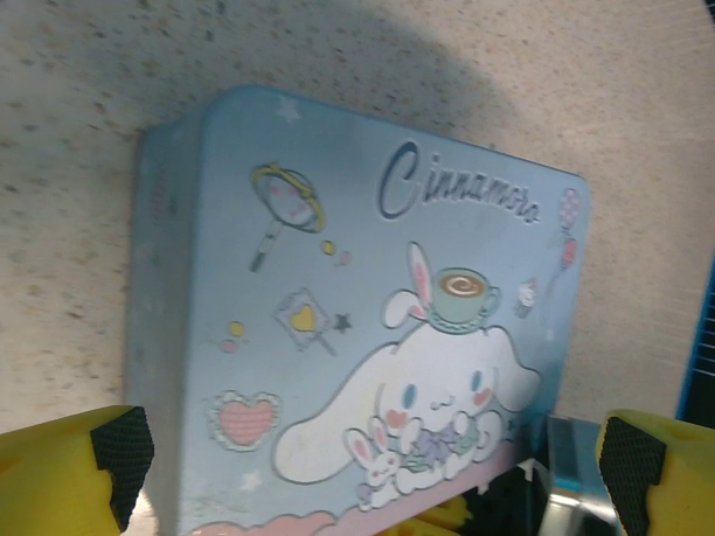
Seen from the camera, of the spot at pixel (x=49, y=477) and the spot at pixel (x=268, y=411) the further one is the spot at pixel (x=268, y=411).
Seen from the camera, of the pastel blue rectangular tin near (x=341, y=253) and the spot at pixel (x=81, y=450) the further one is the pastel blue rectangular tin near (x=341, y=253).
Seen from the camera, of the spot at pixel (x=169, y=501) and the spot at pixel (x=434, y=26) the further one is the spot at pixel (x=434, y=26).
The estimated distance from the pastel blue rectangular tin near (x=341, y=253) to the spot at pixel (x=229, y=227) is 0.032 m.
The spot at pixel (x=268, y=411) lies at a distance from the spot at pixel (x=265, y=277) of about 0.034 m.
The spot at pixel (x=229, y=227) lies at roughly 0.105 m from the camera.
